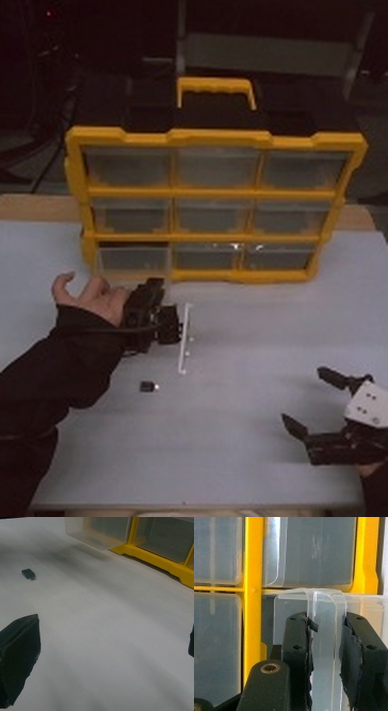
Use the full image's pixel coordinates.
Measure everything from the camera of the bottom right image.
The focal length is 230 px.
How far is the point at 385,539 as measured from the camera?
0.20 meters

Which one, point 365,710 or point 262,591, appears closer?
point 365,710

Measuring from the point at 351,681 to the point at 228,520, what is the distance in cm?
13.8

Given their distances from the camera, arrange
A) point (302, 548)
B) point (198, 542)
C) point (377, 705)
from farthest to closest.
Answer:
point (302, 548) → point (198, 542) → point (377, 705)

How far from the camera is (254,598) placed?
0.556ft

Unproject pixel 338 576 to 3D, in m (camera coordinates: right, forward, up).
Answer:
(0.040, 0.196, 0.032)

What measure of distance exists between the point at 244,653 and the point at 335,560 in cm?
10.5

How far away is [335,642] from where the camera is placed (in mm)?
93

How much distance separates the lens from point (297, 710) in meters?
0.08

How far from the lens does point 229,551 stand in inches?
6.57

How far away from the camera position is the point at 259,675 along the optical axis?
0.07 meters

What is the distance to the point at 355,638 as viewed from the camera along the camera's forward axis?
83 mm

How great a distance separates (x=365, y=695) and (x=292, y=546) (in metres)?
0.13

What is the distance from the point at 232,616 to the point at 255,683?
0.11 m

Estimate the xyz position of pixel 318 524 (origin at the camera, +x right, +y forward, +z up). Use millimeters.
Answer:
(22, 186, 70)

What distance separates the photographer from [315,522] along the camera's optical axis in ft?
0.61

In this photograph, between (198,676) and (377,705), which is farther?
(198,676)
